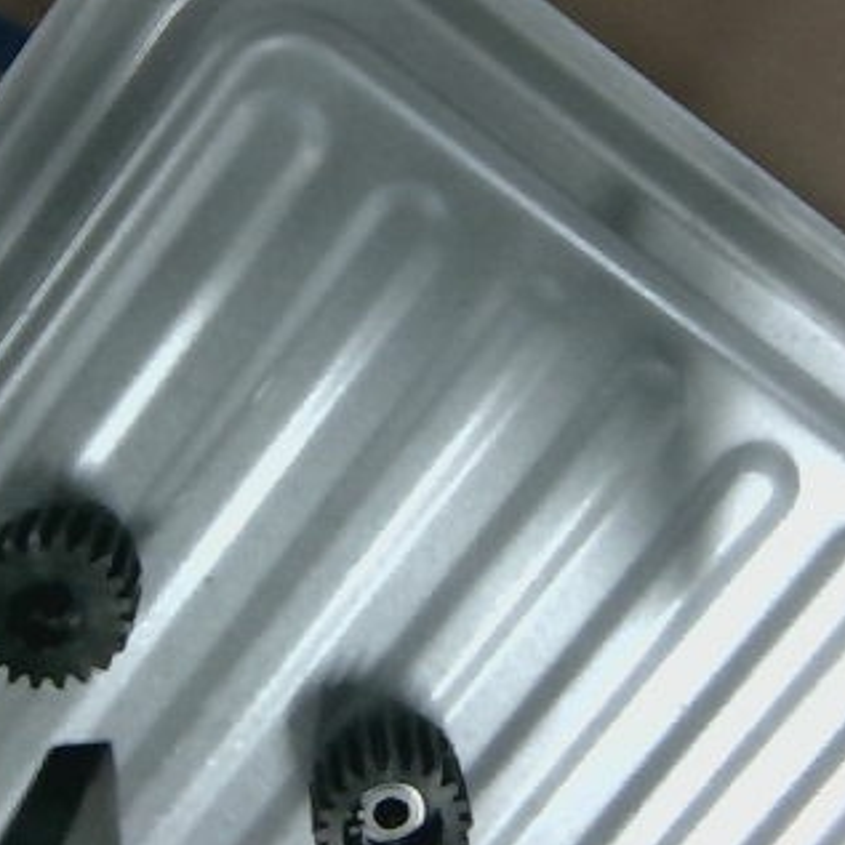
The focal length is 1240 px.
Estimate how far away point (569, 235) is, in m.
0.164
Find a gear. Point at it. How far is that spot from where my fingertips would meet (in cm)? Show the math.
Where the fingertips would meet: at (485, 763), depth: about 16.0 cm
Gear: at (54, 582), depth: about 15.7 cm
Forward = object depth - fingertip depth = 15.7 - 16.0 = -0.3 cm
Right of the fingertips: about -5.5 cm
Down from the fingertips: about -2.4 cm
Total distance = sqrt(forward^2 + right^2 + down^2) = sqrt((-0.3)^2 + (-5.5)^2 + (-2.4)^2) = 6.0 cm
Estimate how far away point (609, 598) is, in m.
0.174
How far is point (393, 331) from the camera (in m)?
0.165
